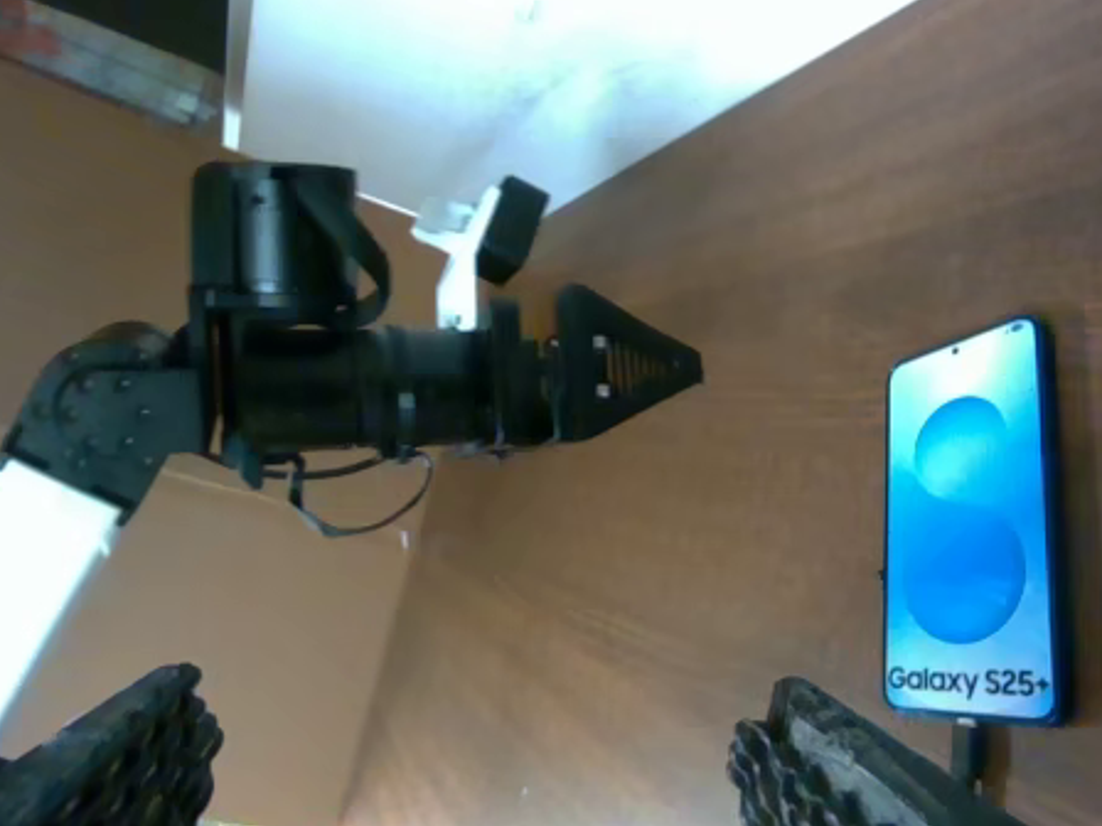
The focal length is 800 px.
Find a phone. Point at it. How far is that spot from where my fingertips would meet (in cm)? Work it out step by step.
Where the fingertips would meet: pixel (485, 713), depth ≈ 9.5 cm
Phone: pixel (972, 574), depth ≈ 31.0 cm
Ahead = object depth − fingertip depth = 31.0 − 9.5 = 21.5 cm
Right of the fingertips ≈ 19.0 cm
Down from the fingertips ≈ 2.5 cm
Total distance = √(ahead² + right² + down²) = √(21.5² + 19.0² + 2.5²) = 28.8 cm
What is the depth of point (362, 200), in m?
1.055
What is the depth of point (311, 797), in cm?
102.3
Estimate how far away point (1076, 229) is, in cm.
32.2
